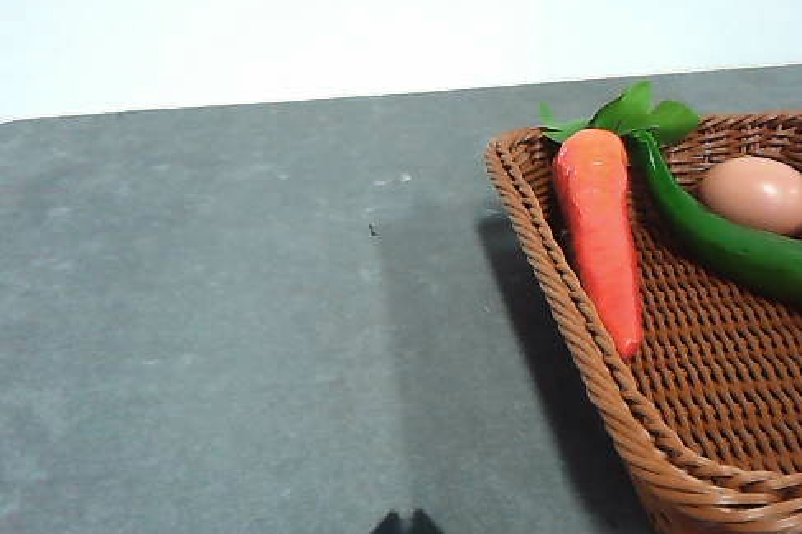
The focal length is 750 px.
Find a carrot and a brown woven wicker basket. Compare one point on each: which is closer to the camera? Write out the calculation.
Carrot: at (590, 165), depth ≈ 38.2 cm
Brown woven wicker basket: at (763, 421), depth ≈ 29.7 cm
Compare the depths: 29.7 < 38.2
Answer: brown woven wicker basket
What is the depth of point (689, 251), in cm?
39.9
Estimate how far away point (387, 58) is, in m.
0.698
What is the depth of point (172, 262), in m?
0.450
